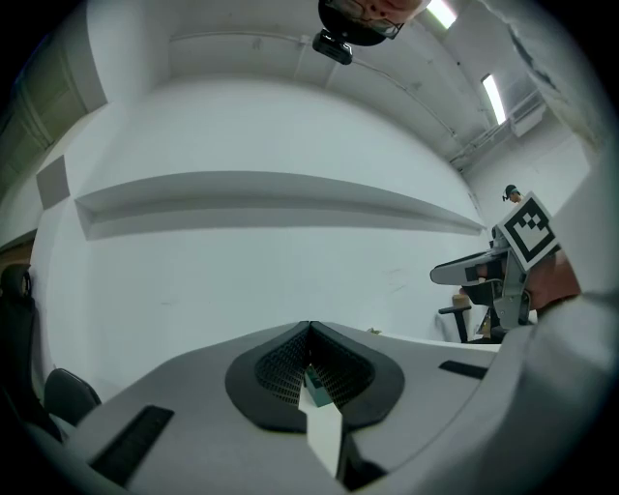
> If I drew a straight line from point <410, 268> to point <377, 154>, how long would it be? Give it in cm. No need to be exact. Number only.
74
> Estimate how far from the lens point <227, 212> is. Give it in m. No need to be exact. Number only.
0.57
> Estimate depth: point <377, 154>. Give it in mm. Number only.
762
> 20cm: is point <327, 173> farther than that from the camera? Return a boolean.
true
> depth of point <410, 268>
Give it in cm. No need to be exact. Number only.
80
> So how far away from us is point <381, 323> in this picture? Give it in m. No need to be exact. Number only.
0.64
